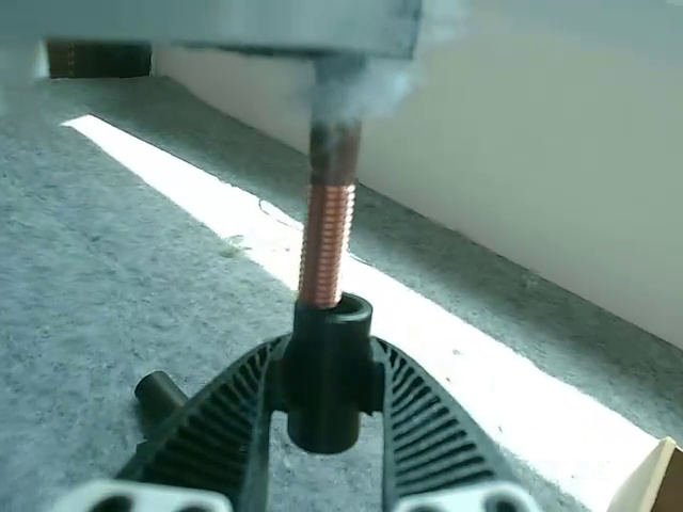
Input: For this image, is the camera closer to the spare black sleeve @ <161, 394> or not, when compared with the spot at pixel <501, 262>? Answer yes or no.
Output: yes
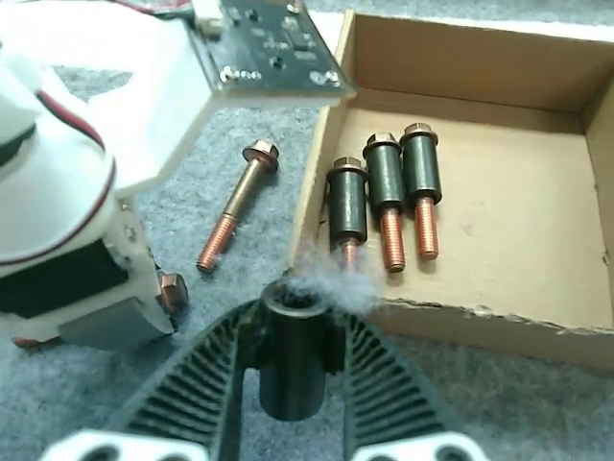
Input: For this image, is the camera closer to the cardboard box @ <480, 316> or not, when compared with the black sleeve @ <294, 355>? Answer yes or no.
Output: no
